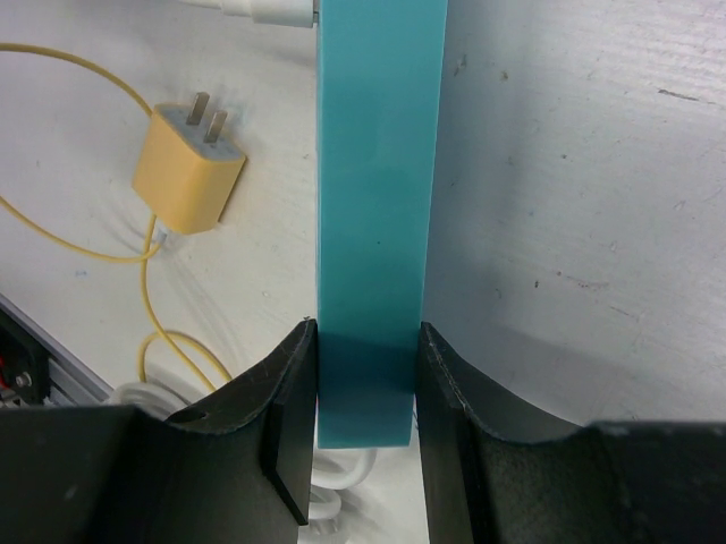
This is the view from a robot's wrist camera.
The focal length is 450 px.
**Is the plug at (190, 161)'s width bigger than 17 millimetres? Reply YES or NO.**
YES

